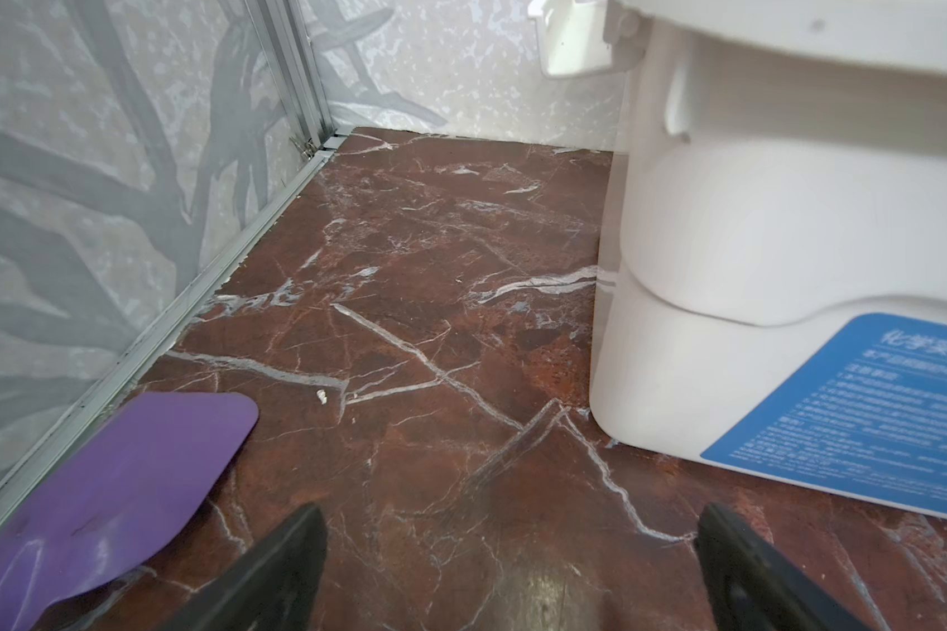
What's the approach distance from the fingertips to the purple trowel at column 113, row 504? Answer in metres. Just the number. 0.04
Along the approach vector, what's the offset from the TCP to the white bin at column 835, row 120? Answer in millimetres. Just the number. 5
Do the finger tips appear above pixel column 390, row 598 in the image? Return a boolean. true
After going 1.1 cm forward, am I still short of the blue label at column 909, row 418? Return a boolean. true
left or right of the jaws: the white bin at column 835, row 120 right
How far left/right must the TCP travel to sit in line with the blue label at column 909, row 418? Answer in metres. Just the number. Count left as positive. -0.12
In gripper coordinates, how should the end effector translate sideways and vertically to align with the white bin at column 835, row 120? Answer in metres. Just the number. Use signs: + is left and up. (-0.05, 0.09)
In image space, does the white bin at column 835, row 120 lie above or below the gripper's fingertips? above
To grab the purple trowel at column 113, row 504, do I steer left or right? left
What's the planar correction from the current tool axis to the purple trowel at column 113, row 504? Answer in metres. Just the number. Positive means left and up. (0.15, -0.04)
